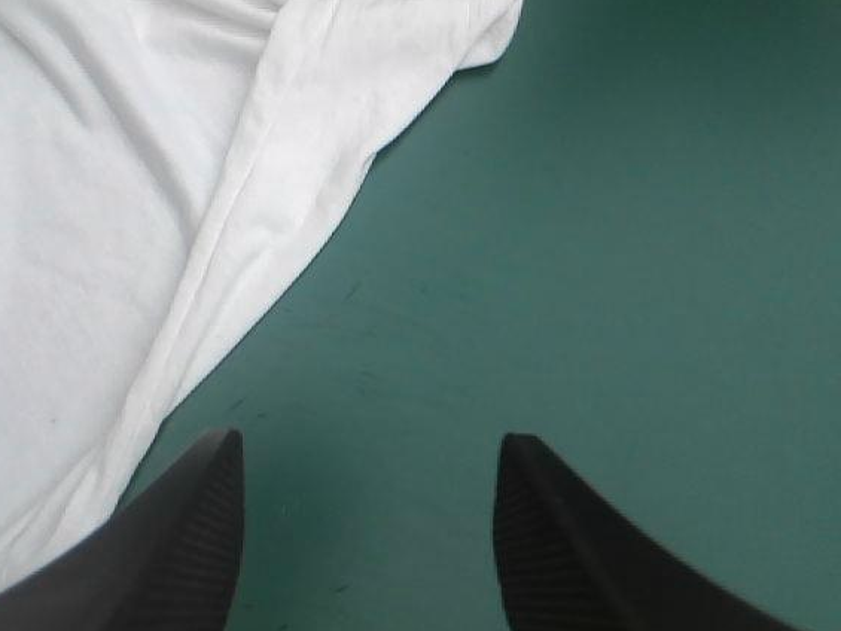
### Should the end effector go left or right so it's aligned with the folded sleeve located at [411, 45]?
Right.

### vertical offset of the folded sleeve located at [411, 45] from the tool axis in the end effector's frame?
Up: 6 cm.

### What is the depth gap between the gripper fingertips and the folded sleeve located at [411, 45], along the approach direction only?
34 cm.

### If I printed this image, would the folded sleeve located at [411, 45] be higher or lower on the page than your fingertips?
Higher.

